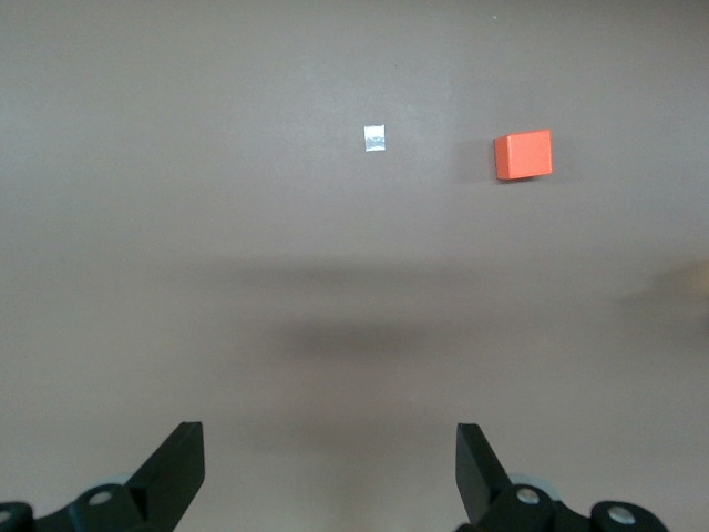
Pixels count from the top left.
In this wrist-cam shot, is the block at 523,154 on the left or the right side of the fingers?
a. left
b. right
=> b
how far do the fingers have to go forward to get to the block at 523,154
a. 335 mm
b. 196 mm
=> a
